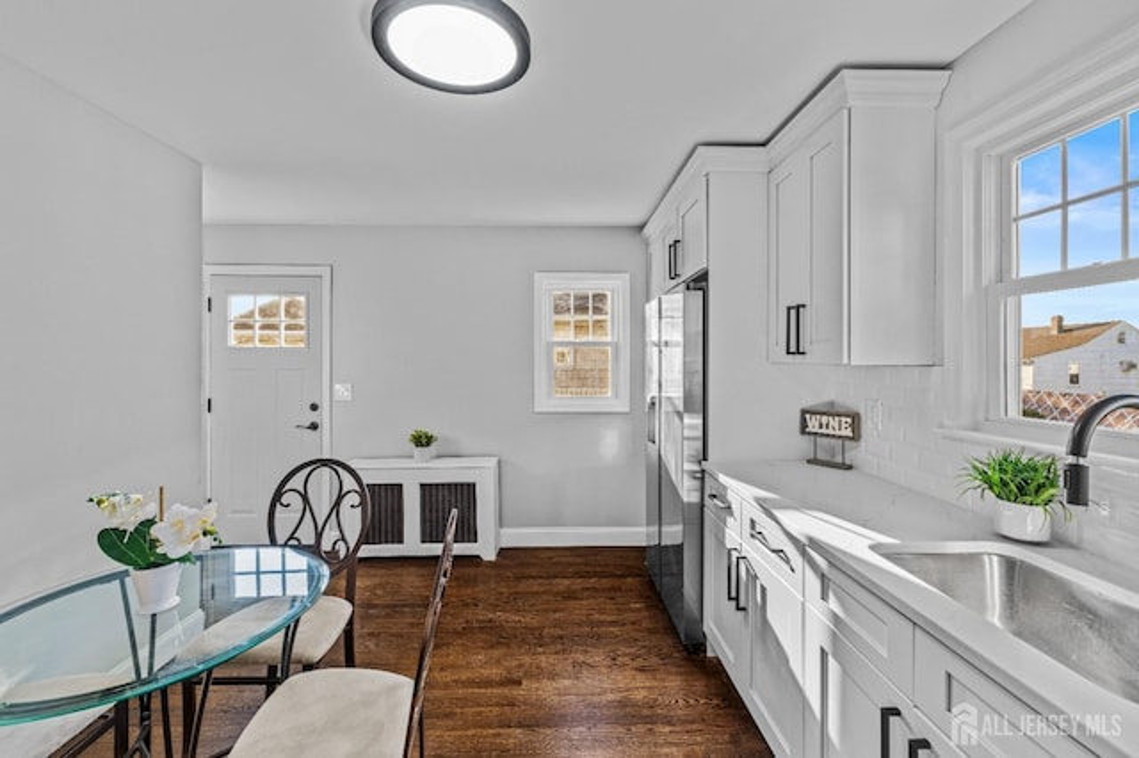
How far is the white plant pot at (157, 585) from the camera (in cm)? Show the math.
Opposite edges: (156, 566), (156, 614)
Real size ≈ 12.9 cm
Apparent size = 614 - 566 = 48 px
Focal length ≈ 570 px
Distance from the camera = focal length · real size / apparent size = 570 · 12.9 / 48 = 153.2 cm
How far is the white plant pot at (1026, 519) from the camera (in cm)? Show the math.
Opposite edges: (993, 517), (1052, 526)
Real size ≈ 15.9 cm
Apparent size = √((1052 - 993)² + (526 - 517)²) = 60 px
Distance from the camera = focal length · real size / apparent size = 570 · 15.9 / 60 = 151.1 cm
